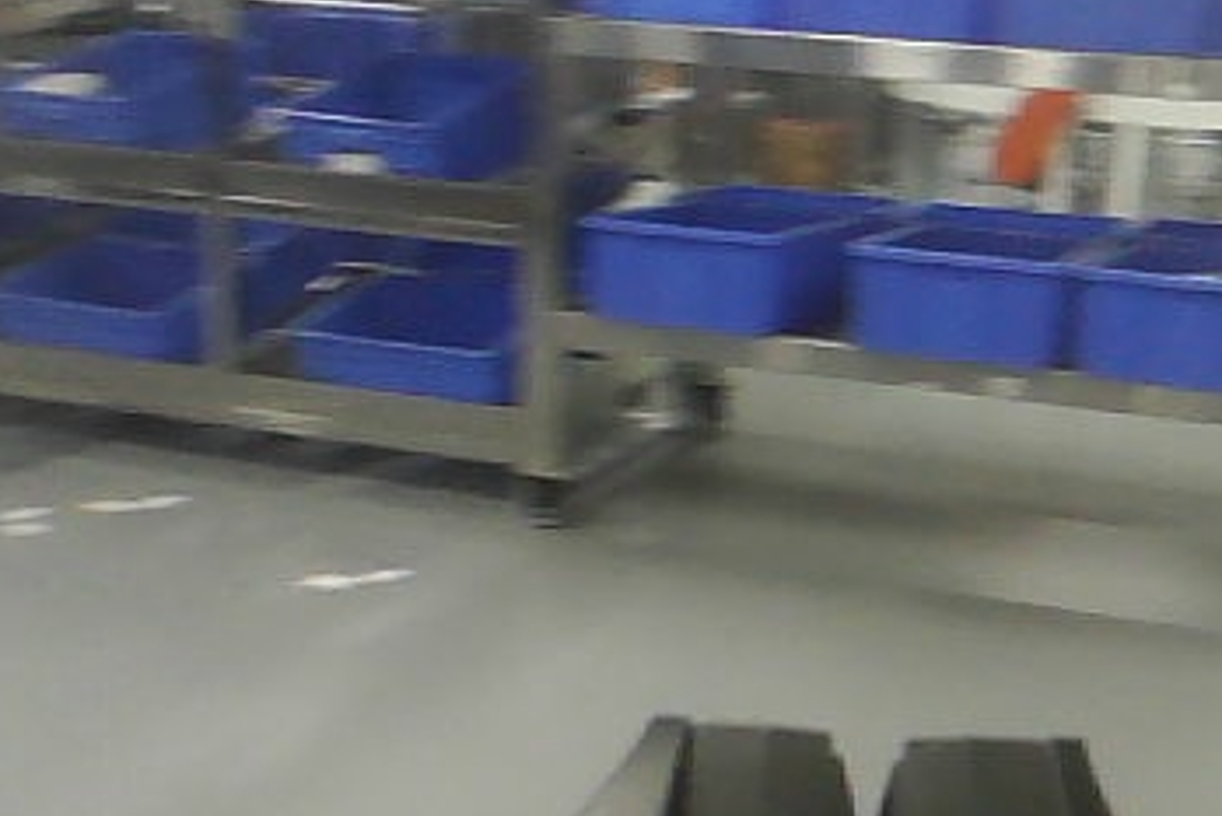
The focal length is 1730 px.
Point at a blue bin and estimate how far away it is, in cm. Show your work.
Position in the image: (971, 285)
Edge pixels: (850, 275), (1070, 293)
Span in pixels = √((1070 − 850)² + (293 − 275)²) = 221 px
Actual span ≈ 36.5 cm
Distance from the camera = focal length × actual span / span in pixels = 1730 × 36.5 / 221 = 285.7 cm
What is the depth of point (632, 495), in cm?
315.4
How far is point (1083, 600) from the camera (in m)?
2.762
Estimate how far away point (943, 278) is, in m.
2.759
